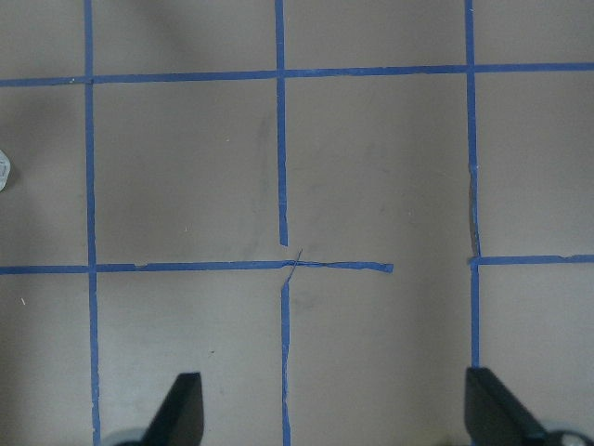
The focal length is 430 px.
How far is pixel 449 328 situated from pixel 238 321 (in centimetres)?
26.6

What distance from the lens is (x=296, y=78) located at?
538mm

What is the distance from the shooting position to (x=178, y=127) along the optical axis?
0.54 metres

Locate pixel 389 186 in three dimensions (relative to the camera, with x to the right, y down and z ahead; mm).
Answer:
(114, -48, 540)

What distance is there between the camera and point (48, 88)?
54.2 cm

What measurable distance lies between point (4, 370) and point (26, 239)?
17.2 cm

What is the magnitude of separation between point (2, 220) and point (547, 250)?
690 millimetres

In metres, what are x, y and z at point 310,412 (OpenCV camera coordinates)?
(0.016, 0.238, 0.548)

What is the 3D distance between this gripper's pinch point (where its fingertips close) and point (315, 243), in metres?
0.38

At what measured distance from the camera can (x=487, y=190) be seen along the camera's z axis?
538 mm

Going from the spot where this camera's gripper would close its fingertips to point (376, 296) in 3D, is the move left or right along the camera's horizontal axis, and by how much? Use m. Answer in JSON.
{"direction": "right", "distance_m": 0.086}

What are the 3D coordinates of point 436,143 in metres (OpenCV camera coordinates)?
(0.173, -0.101, 0.538)

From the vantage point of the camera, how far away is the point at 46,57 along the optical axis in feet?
1.78

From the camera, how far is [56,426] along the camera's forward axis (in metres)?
0.55

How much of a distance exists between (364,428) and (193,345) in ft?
0.79

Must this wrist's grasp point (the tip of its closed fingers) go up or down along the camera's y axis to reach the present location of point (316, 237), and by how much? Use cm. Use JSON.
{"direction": "up", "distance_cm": 4.1}

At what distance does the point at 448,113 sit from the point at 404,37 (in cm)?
11.0

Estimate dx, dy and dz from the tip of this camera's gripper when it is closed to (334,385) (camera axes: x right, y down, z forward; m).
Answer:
(0.034, 0.146, 0.386)

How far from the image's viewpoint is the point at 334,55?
53.7 centimetres

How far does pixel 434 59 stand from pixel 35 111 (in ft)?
1.66

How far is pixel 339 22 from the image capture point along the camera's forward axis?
53.6cm

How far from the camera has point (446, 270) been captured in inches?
21.32
